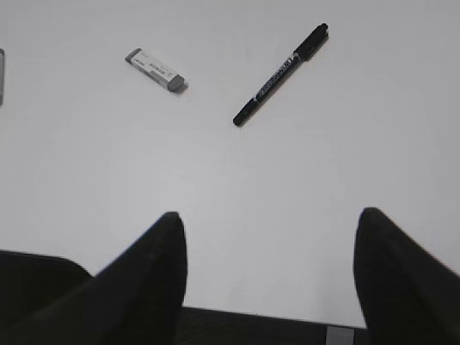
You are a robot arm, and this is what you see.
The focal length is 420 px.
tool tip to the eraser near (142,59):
12.2 inches
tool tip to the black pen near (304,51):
11.9 inches
